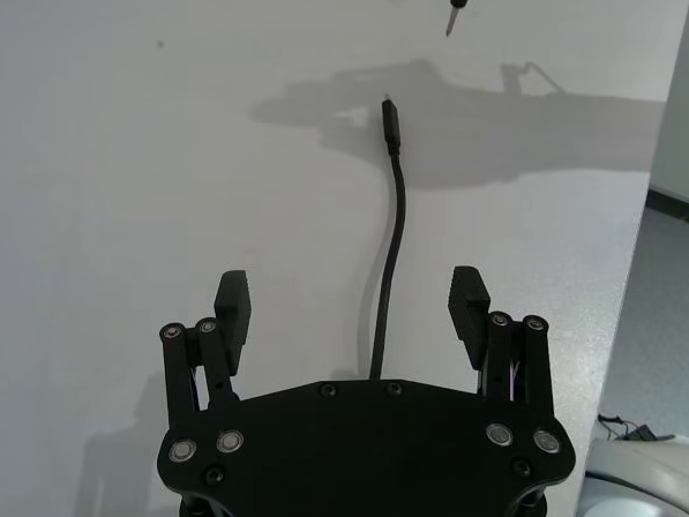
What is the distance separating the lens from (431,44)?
0.368 metres

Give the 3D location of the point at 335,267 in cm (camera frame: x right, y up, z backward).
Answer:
(-0.6, -0.5, -27.4)

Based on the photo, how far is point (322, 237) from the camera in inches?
11.15

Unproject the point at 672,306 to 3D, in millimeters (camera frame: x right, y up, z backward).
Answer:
(753, -110, -1049)

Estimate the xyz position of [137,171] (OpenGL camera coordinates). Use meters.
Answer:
(-0.137, 0.058, -0.297)

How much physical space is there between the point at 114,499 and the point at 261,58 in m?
0.313

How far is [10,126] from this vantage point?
307 millimetres

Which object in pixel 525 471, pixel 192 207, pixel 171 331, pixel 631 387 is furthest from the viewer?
pixel 631 387

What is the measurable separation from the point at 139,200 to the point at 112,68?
0.127 metres

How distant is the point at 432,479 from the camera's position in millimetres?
98

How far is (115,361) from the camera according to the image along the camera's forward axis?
247mm

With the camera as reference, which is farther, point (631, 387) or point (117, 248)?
point (631, 387)

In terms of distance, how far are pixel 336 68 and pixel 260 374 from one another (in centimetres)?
24.0

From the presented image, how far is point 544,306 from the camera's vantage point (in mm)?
259

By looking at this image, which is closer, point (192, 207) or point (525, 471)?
point (525, 471)

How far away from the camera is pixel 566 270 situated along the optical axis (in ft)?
0.886

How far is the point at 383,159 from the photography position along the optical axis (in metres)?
0.308

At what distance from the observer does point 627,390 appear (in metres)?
0.969

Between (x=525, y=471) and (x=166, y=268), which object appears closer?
(x=525, y=471)

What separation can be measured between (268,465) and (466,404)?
0.051 metres

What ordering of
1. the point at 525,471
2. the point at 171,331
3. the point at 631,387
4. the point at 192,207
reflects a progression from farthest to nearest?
the point at 631,387 > the point at 192,207 > the point at 171,331 > the point at 525,471

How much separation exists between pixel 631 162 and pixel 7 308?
16.20 inches
